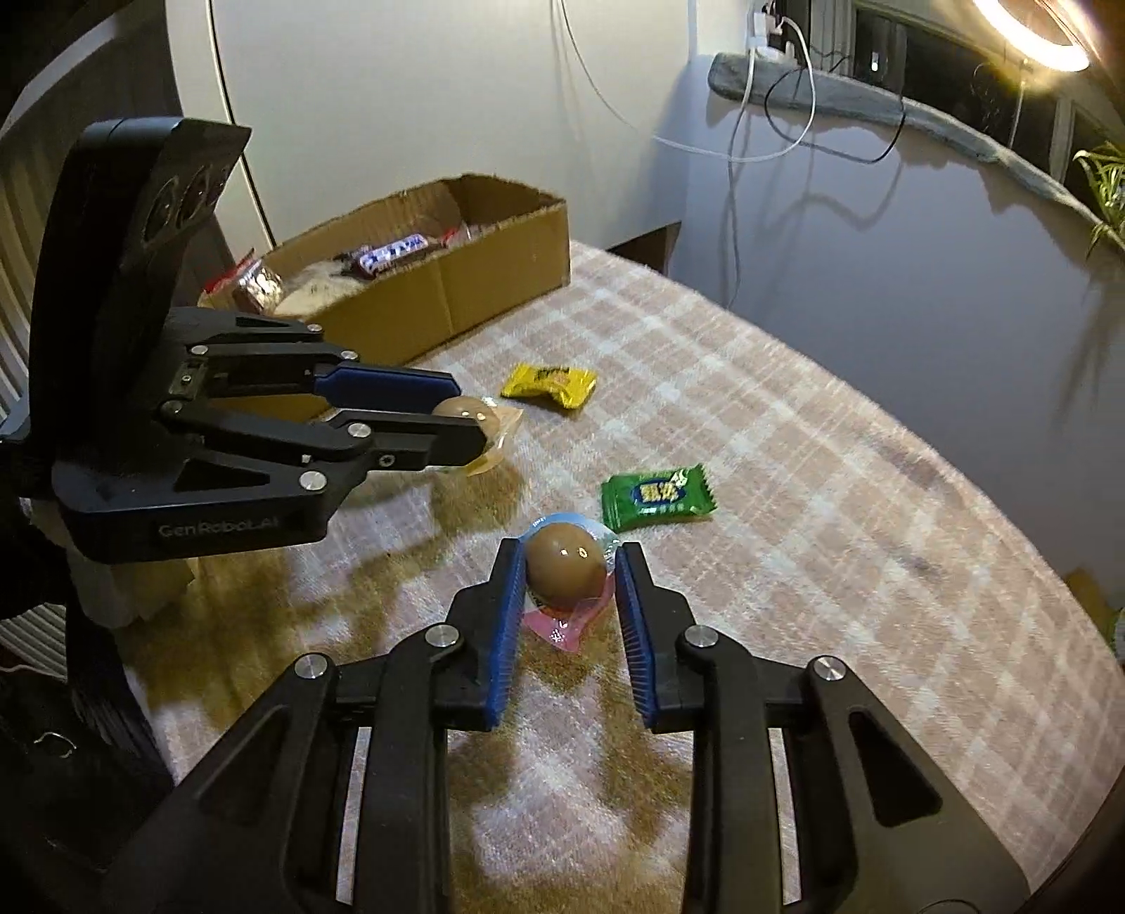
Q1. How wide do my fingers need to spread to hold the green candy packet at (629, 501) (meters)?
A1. about 0.02 m

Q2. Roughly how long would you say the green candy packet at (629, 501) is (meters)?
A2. about 0.05 m

